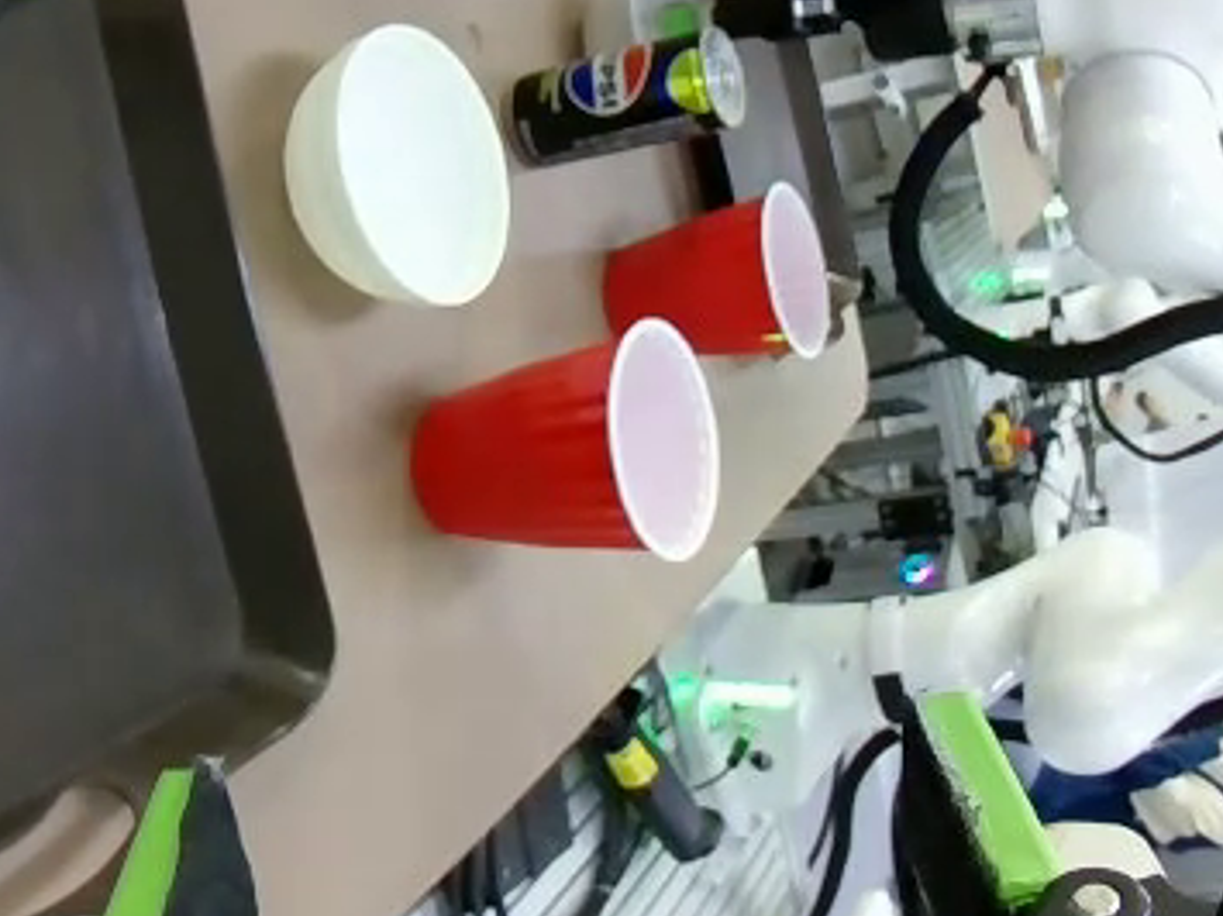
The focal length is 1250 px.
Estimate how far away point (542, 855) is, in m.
0.79
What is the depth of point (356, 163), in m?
0.45
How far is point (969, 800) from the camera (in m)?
0.10
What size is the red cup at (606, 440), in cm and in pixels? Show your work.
Physical size ≈ 12.9 cm
Opposite edges: (415, 440), (718, 440)
Apparent size = 718 − 415 = 303 px
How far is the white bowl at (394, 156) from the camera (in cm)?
48.9
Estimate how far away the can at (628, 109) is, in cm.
65.1
